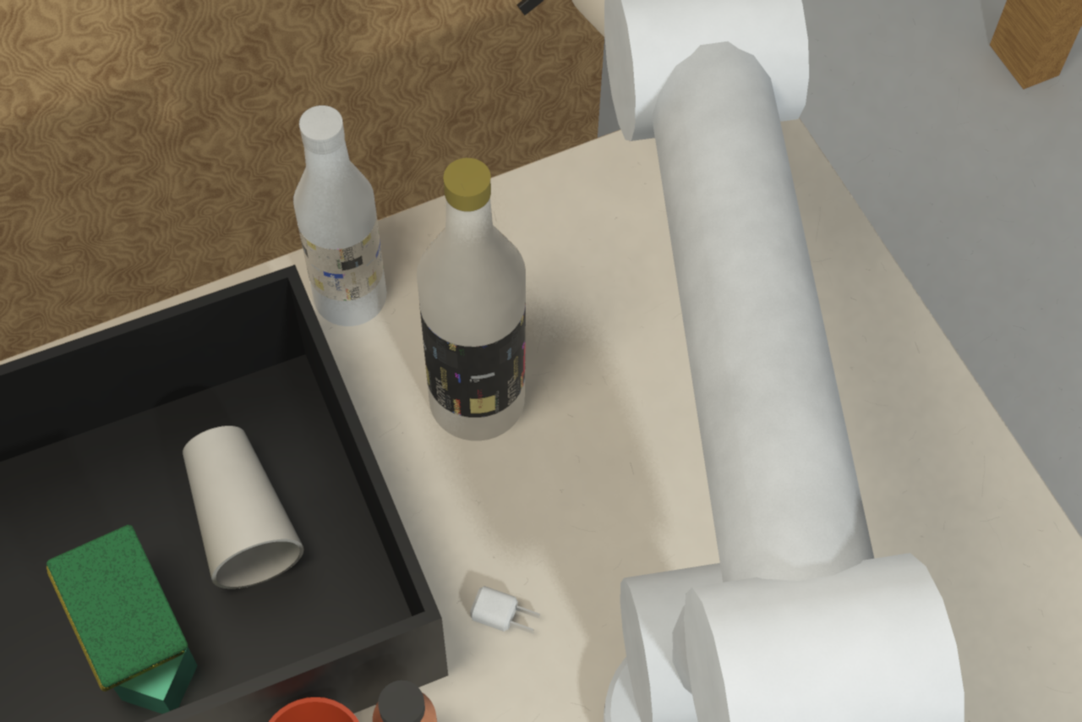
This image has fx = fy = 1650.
Pixel (710,545) appears at a camera distance of 1.3 m.
The bottle located at (338,225) appears at a camera distance of 1.2 m.
The extra depth of pixel (344,324) over the sponge located at (116,607) is 0.2 m.
Measured from the camera, the charger located at (498,609) is 1.2 m away.
Seen from the camera, pixel (119,484) lies at a depth of 1.3 m.
Of pixel (130,429) and pixel (764,256), nearest the camera position is pixel (764,256).
